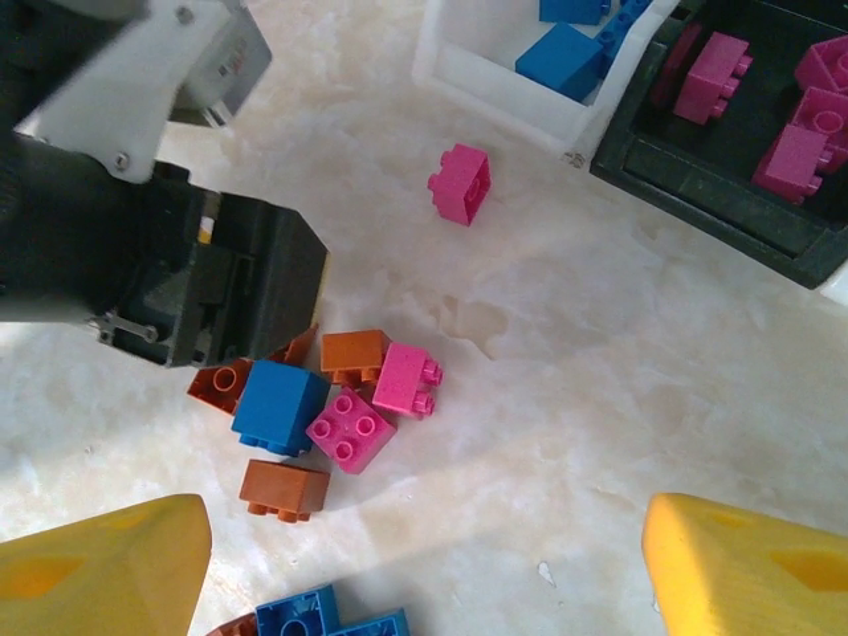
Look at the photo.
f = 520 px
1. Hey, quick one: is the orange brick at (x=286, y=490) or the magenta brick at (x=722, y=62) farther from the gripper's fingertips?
magenta brick
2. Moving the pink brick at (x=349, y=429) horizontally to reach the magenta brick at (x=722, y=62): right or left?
right
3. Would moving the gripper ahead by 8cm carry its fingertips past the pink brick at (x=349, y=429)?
No
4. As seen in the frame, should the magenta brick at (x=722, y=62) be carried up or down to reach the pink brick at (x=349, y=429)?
down
